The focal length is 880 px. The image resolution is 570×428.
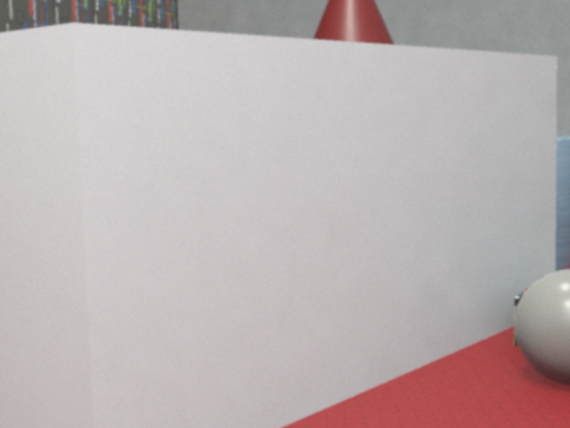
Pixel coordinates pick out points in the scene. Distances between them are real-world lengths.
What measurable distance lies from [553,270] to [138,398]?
0.36 metres

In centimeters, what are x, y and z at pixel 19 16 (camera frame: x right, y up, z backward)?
(-22.9, 17.1, -76.2)

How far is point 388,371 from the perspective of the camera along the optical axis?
45.0 cm

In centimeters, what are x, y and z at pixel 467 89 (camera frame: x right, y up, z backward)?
(10.3, 7.0, -49.4)

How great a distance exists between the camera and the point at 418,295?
0.47m

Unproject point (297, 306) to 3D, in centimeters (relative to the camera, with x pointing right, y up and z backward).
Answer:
(0.6, -4.1, -39.2)

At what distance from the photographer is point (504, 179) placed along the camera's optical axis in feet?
1.75

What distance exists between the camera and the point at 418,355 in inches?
18.52

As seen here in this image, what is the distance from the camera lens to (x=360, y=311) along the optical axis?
1.405 ft

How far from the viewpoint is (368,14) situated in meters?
0.71

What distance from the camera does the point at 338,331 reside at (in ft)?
1.36

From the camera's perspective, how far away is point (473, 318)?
1.684ft

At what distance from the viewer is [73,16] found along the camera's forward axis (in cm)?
84.8
